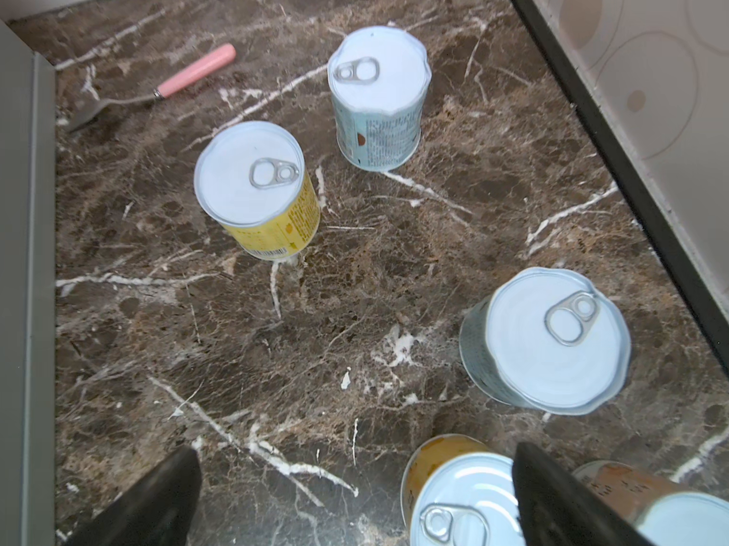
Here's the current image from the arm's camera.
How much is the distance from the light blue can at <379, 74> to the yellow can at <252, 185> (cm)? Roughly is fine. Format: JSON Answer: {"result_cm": 12}
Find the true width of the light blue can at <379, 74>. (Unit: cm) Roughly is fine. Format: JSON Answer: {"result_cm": 7}
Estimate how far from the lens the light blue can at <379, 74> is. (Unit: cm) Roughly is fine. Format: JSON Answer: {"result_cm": 23}
